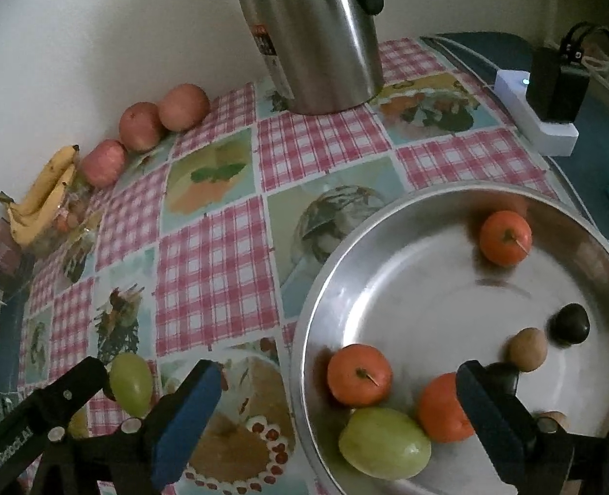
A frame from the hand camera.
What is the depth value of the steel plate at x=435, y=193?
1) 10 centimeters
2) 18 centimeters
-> 2
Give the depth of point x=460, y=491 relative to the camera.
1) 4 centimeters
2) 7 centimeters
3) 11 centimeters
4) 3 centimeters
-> 3
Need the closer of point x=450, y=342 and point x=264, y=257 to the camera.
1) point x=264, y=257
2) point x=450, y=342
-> 2
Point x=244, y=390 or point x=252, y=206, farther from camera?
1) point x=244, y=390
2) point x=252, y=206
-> 2
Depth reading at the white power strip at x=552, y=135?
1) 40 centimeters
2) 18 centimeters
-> 2
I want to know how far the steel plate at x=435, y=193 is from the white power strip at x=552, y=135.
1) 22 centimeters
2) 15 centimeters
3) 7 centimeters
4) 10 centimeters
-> 2
